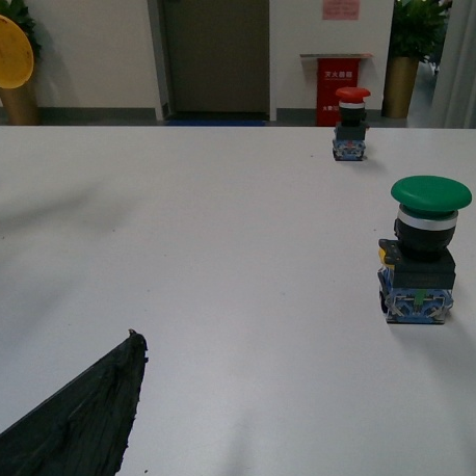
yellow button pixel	(x=0, y=49)
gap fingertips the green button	0.133 m
